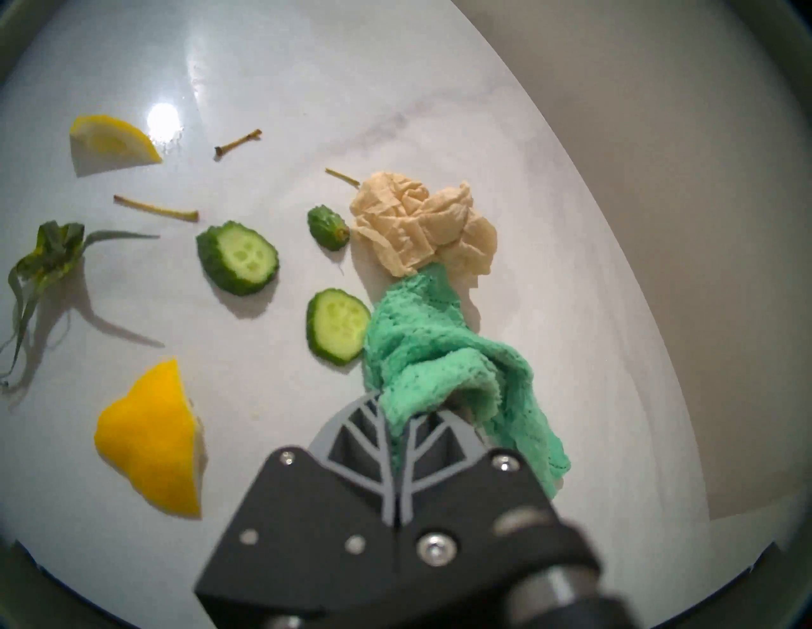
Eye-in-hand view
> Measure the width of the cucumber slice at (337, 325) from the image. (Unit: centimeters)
2.5 cm, roughly.
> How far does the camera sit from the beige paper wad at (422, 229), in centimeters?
Roughly 13.9 cm.
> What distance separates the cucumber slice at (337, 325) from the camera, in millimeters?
That's 121 mm.
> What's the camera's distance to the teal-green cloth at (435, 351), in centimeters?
Roughly 11.4 cm from the viewpoint.
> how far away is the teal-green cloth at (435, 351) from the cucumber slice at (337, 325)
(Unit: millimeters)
About 39 mm.
